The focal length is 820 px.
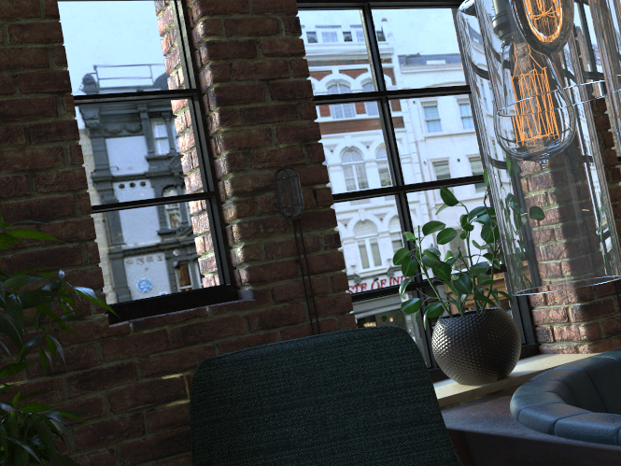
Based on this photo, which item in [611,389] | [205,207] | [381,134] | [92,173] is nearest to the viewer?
[92,173]

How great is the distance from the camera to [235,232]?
2.33 m

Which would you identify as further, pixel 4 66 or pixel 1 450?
pixel 4 66

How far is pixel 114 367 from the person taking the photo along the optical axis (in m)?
2.08

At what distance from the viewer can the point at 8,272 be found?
199 cm

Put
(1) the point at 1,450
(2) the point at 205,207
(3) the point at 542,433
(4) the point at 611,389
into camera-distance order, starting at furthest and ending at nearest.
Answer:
(4) the point at 611,389, (2) the point at 205,207, (3) the point at 542,433, (1) the point at 1,450

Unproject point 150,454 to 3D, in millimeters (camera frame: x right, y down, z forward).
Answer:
(-409, 568, 2095)

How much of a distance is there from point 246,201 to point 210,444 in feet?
2.24

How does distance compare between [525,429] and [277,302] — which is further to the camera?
[277,302]

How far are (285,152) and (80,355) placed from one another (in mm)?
822

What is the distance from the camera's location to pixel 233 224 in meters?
2.34

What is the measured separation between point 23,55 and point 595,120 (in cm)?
200

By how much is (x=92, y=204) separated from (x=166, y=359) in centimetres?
48

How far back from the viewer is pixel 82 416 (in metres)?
2.03

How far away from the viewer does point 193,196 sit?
7.76ft

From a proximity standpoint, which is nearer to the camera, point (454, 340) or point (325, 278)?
point (325, 278)

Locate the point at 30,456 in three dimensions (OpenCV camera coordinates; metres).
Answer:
(-0.51, 0.41, 1.48)

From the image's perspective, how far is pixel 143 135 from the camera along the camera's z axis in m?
2.35

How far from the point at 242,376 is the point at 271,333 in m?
0.26

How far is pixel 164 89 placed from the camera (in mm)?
2404

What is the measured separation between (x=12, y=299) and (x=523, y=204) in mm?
1187

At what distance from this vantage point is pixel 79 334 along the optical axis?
2050mm

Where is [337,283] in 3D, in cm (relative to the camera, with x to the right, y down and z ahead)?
(8, 15, 243)
